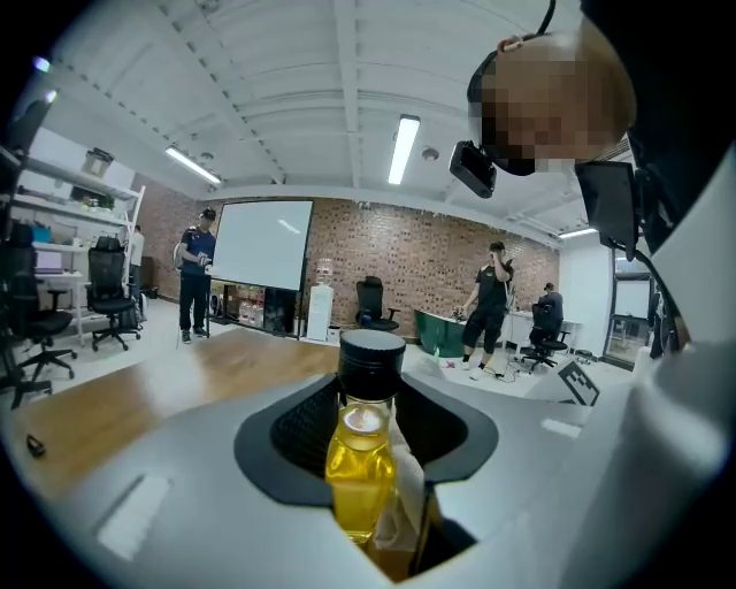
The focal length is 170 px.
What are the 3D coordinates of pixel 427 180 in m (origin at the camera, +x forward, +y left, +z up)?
(2.739, -1.069, 2.006)

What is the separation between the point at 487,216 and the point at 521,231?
1.045 m

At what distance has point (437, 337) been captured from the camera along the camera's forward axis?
7.657 ft

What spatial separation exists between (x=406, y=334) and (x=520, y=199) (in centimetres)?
347.5

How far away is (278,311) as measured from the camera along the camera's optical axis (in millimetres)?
2513

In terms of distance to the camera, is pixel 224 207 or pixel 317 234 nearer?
pixel 224 207

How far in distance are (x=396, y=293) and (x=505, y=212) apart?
304.7cm

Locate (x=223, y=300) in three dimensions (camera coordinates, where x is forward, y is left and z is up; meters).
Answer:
(2.602, 2.600, -0.181)

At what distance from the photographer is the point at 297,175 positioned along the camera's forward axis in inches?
114.80

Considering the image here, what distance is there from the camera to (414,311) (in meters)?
2.958

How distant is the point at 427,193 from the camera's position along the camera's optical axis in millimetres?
3035

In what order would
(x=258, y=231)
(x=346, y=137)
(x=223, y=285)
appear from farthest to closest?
(x=223, y=285) > (x=346, y=137) > (x=258, y=231)

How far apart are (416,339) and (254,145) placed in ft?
13.549

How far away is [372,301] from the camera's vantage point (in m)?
2.658

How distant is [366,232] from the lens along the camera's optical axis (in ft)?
9.749

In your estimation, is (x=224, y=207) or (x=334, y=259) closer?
(x=224, y=207)

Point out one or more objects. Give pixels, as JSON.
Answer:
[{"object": "black cap", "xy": [370, 352]}]

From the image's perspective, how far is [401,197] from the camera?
9.782ft
